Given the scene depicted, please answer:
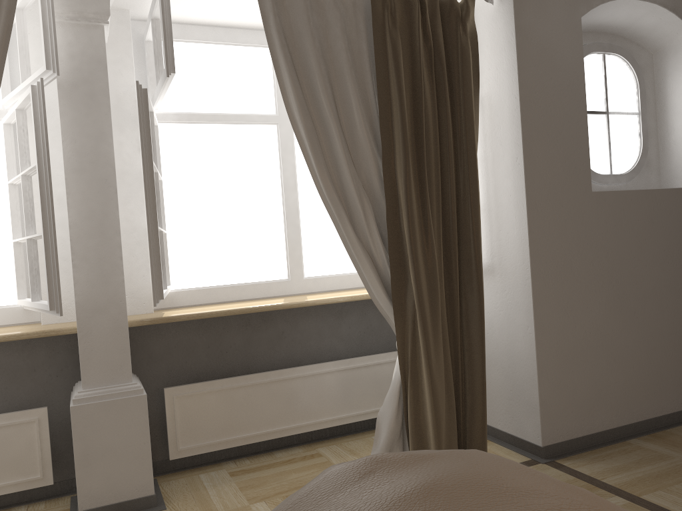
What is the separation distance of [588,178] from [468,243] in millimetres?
726

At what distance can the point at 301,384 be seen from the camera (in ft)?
10.3

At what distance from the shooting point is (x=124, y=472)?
8.17 feet

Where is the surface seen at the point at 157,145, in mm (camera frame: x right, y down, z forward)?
(-936, -562, 3011)

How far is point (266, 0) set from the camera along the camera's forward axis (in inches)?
95.5

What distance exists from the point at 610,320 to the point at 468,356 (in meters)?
0.80

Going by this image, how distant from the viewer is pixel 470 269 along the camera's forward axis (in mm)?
2718

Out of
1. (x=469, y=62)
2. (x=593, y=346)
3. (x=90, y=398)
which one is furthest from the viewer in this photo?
(x=593, y=346)

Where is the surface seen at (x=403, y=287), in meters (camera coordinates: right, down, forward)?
(0.27, 0.14, 2.61)

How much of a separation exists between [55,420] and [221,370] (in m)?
0.80

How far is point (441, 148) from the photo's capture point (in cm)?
272

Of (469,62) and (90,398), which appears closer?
(90,398)

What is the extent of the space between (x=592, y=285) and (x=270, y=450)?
1857 millimetres

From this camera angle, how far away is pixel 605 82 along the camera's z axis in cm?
326

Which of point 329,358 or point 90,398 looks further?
point 329,358

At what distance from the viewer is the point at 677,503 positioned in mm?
2251

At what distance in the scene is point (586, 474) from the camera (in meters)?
2.57

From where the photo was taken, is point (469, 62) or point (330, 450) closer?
point (469, 62)

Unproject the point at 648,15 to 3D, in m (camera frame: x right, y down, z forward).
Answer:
(1.65, -1.29, 3.18)

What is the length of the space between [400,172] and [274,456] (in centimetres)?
161

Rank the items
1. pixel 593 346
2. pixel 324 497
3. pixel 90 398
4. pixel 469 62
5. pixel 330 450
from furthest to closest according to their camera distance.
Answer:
pixel 330 450, pixel 593 346, pixel 469 62, pixel 90 398, pixel 324 497

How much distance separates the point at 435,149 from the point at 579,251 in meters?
0.88

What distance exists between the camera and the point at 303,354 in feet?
10.7
